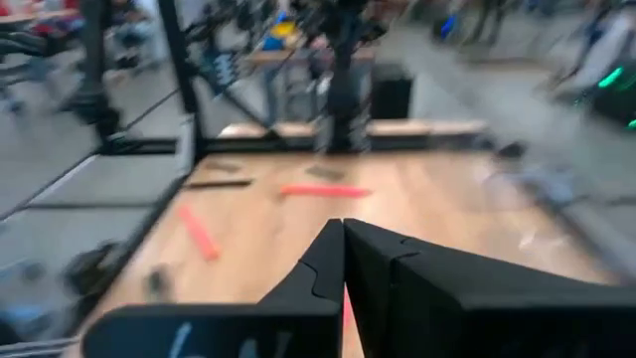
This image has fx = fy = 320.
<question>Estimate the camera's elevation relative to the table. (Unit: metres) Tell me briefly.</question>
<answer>It's 0.372 m up.</answer>
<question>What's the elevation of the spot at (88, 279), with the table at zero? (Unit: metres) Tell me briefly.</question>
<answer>It's 0.033 m up.</answer>
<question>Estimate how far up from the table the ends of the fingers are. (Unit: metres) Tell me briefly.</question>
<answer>The drop is 0.299 m.</answer>
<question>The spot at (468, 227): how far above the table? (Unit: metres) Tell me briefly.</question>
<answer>It's 0.000 m up.</answer>
